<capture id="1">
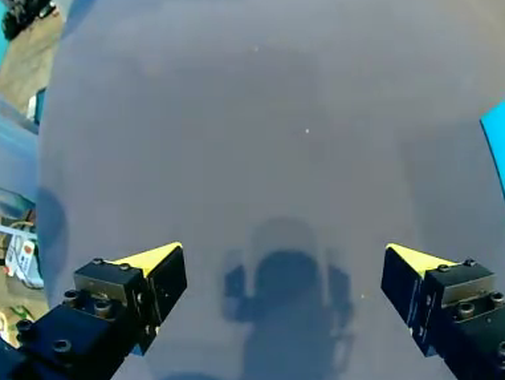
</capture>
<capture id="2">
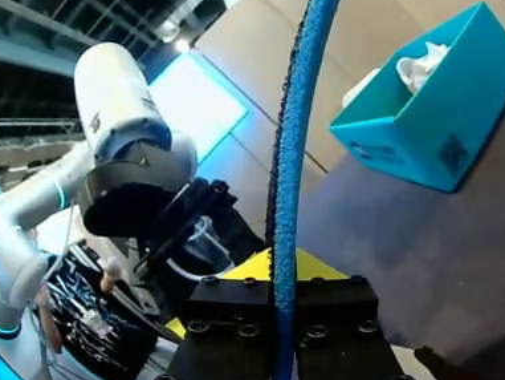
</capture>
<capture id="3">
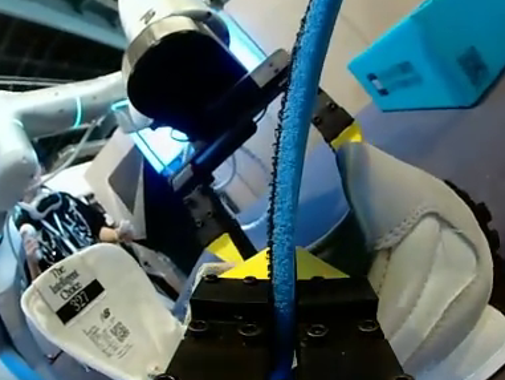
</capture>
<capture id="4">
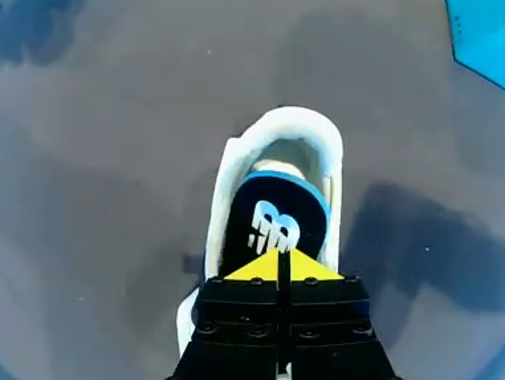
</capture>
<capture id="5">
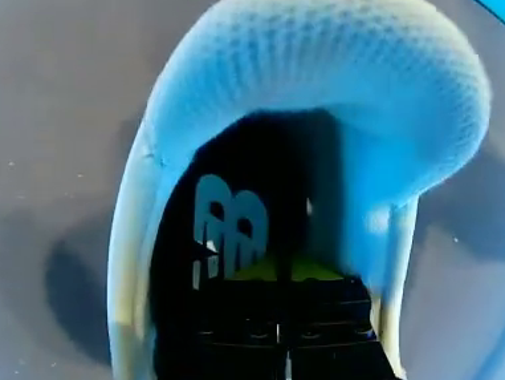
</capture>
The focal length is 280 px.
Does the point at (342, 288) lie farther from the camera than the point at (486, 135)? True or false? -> false
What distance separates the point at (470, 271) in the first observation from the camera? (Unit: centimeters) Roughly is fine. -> about 7 cm
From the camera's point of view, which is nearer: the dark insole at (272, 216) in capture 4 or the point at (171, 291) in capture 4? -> the dark insole at (272, 216) in capture 4
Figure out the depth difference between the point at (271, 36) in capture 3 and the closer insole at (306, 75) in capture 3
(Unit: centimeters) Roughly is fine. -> about 174 cm
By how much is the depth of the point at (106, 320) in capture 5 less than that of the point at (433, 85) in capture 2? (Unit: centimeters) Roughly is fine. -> 16 cm
